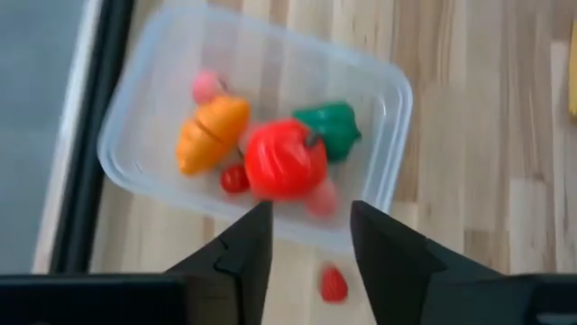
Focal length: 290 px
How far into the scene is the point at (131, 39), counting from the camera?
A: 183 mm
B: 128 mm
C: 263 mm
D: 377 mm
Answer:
C
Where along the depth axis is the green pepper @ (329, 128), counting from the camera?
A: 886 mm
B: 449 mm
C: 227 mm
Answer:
C
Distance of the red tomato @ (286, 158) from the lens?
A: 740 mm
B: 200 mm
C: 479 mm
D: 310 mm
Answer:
B
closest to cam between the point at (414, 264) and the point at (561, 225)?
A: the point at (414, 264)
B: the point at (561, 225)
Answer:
A
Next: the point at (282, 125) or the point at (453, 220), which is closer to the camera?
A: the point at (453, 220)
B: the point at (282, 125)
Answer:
B
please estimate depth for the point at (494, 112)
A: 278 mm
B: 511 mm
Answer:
A
